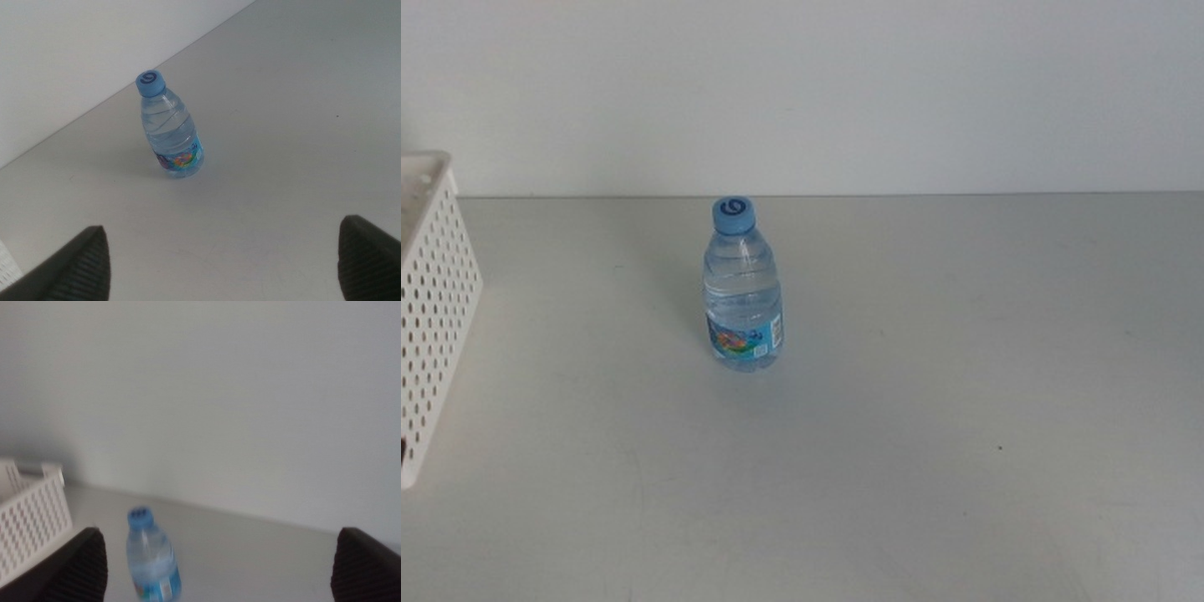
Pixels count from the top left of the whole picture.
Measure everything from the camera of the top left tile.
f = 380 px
the bottle at (170, 125) lateral offset = Left: 2.3 inches.
